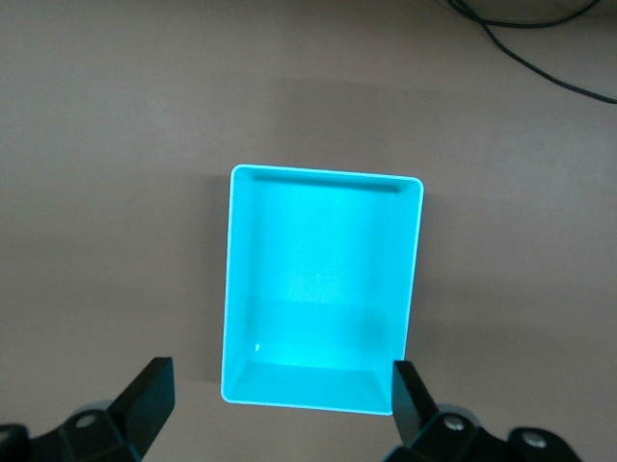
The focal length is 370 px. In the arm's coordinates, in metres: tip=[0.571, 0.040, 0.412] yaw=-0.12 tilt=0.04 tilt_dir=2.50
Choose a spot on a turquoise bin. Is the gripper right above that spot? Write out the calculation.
Turquoise bin: at (322, 241)
Spot straight below the gripper: (310, 245)
Gap right in the image ≈ 0.018 m
Gap up in the image ≈ 0.006 m
Image right, in the arm's axes = (cos(yaw), sin(yaw)) = (cos(-0.12), sin(-0.12)) = (0.993, -0.120)
Image up, in the arm's axes = (-sin(yaw), cos(yaw)) = (0.120, 0.993)
Move = gap right × image right + gap up × image up = 0.018 × (0.993, -0.120) + 0.006 × (0.120, 0.993) = (0.019, 0.004) m
New position = tip + move = (0.571, 0.040) + (0.019, 0.004) = (0.590, 0.044) m
Length of the move = √(0.019² + 0.004²) = 0.019 m
Lined up (within 0.02 m)? 0.019 < 0.02, so yes
